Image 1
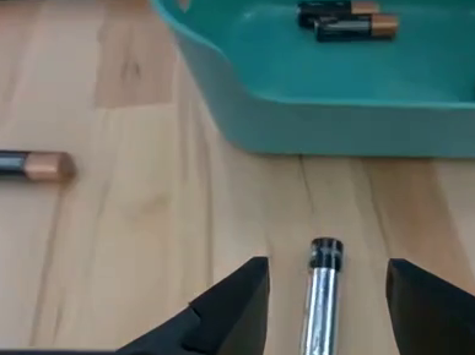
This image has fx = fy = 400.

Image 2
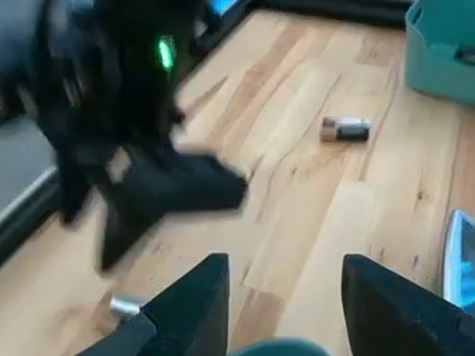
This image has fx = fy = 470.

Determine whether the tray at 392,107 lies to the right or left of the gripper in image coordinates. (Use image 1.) right
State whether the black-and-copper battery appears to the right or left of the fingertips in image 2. right
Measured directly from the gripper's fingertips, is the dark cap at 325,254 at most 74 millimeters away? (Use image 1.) yes
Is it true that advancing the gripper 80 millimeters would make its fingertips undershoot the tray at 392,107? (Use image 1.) no
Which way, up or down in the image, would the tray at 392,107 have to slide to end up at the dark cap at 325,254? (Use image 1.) down
